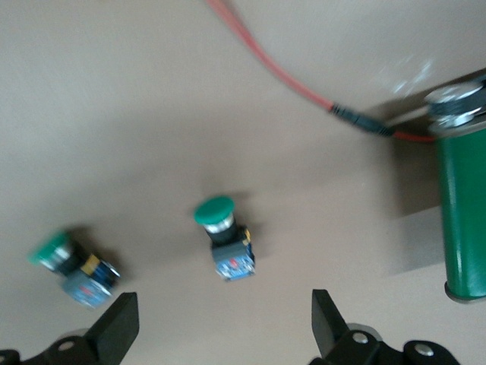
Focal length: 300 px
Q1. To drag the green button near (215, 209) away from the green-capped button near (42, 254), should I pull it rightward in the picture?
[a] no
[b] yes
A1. [b] yes

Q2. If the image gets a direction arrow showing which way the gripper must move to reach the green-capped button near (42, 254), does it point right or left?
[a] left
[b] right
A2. [a] left

